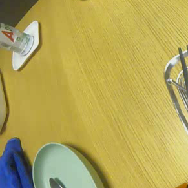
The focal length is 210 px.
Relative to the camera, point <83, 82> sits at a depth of 37.8 cm.
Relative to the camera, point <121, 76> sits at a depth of 31.8 cm.
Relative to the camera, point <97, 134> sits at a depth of 32.6 cm.
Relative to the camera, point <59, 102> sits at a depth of 41.9 cm.
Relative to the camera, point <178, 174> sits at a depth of 22.1 cm.
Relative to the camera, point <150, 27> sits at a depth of 30.4 cm.
